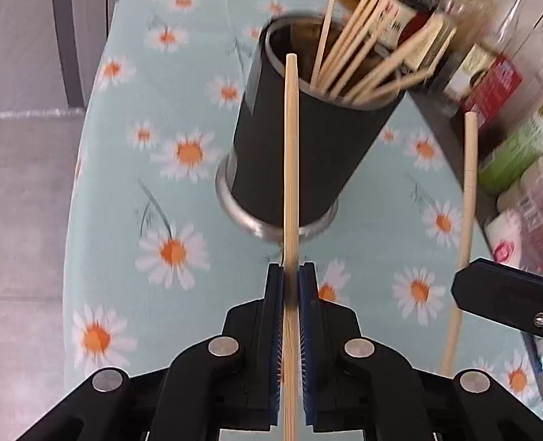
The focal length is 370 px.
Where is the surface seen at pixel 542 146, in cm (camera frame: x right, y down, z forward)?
(32.7, -8.2, 35.6)

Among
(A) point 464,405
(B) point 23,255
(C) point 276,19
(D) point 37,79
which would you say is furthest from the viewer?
(D) point 37,79

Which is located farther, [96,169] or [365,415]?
[96,169]

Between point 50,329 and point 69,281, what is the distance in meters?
0.950

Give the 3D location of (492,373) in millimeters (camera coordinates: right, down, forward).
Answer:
(221, 163, 310)

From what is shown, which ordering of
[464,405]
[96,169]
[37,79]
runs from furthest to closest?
1. [37,79]
2. [96,169]
3. [464,405]

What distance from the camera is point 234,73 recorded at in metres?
0.434

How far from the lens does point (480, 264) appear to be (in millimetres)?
127

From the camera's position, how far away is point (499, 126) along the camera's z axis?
1.407ft

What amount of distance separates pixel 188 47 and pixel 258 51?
0.270 m

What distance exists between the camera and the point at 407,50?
23.0 cm

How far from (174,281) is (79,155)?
6.52 inches

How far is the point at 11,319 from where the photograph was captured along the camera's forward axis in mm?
965

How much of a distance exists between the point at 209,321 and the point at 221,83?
278 millimetres

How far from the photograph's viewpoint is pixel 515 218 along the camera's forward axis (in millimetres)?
355

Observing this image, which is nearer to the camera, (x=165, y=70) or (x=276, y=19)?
(x=276, y=19)

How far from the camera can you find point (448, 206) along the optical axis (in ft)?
1.335

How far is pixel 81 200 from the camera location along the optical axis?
30.9 cm

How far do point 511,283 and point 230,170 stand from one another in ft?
0.820

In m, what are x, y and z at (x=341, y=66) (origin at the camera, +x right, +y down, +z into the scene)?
(0.054, -0.119, 0.268)

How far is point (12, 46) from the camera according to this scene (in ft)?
3.294

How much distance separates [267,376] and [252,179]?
0.224 meters

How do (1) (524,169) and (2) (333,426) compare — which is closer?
(2) (333,426)
